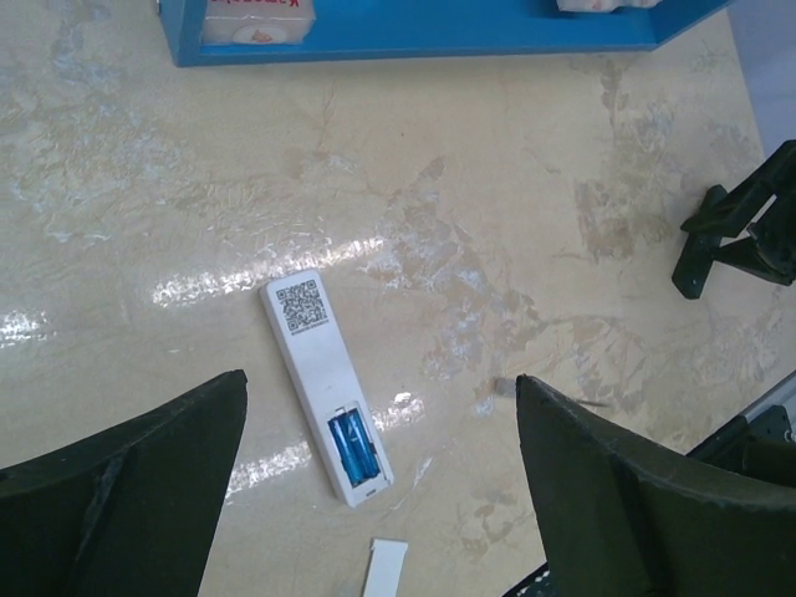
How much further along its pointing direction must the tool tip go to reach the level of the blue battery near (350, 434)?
2.4 inches
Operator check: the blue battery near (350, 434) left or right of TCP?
Left
